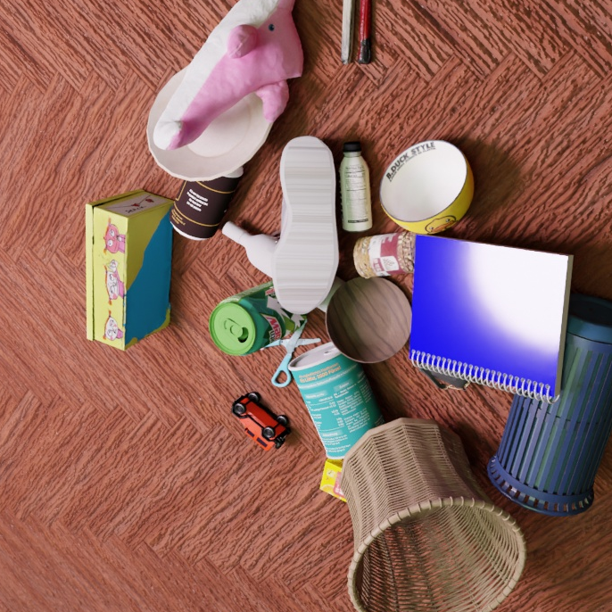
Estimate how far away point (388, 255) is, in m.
1.056
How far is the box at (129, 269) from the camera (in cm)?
124.6
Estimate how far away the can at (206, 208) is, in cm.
116.8
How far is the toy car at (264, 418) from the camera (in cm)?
128.7
